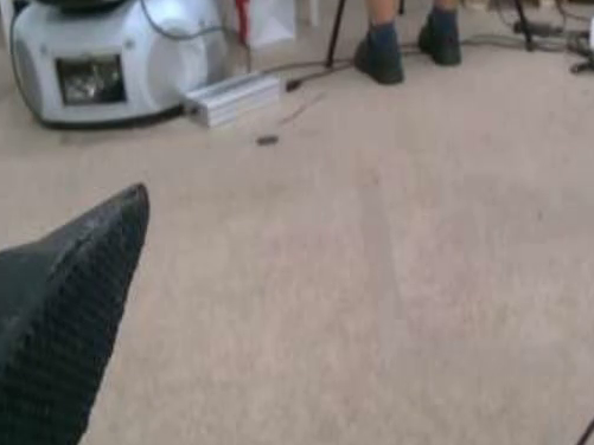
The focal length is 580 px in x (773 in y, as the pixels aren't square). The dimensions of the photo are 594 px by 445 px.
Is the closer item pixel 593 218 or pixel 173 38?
pixel 593 218

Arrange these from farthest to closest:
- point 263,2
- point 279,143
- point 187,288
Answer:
point 263,2 → point 279,143 → point 187,288

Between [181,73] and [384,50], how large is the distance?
54.7cm

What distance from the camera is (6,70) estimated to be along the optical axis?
1.909 meters

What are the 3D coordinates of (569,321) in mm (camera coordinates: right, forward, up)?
(396, 809, -108)

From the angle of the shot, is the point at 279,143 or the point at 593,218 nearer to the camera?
the point at 593,218

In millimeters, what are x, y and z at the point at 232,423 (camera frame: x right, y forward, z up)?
(-76, 732, -185)

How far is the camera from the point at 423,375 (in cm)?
75.7

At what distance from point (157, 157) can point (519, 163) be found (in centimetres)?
79.3

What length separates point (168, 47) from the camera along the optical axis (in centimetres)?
145.6

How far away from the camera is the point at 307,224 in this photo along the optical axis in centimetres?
106.4

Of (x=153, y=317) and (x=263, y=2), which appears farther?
(x=263, y=2)

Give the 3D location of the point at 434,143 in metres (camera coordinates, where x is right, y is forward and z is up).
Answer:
(0.314, 1.287, 0.135)

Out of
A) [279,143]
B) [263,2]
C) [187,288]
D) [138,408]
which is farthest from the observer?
[263,2]

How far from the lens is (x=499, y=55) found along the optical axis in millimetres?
1715

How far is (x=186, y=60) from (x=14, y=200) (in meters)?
0.478

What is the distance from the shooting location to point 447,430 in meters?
0.687

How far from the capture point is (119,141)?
1415 millimetres

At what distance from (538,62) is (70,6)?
1.267 metres

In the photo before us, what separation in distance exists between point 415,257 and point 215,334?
0.340 metres

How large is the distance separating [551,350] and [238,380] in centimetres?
42.5

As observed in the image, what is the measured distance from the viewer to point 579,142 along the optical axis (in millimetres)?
1232

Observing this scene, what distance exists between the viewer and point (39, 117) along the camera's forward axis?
1.577 meters
